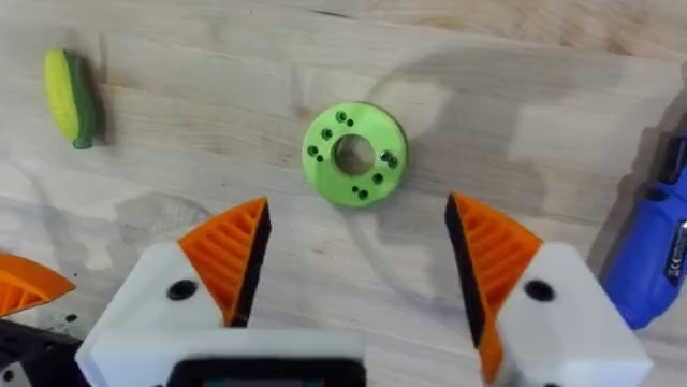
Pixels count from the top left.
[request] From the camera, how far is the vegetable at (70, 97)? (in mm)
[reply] 352 millimetres
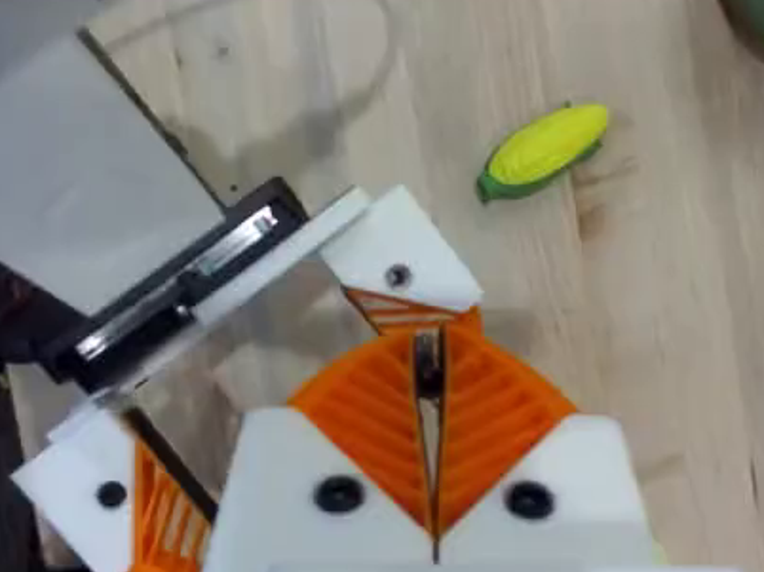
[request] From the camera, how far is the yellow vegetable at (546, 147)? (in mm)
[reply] 409 millimetres
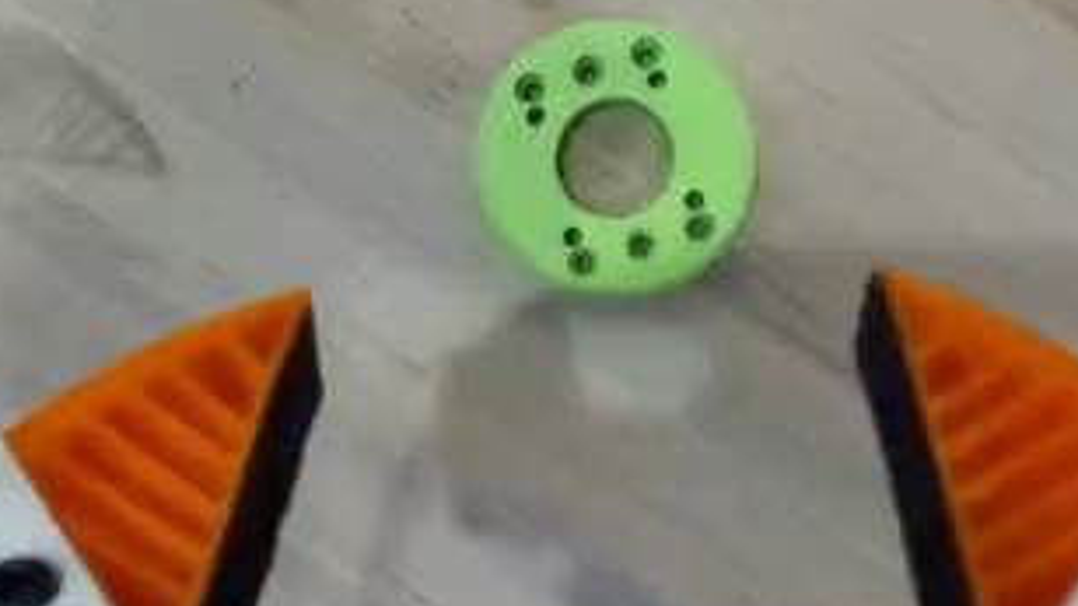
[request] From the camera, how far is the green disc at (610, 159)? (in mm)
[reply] 424 millimetres
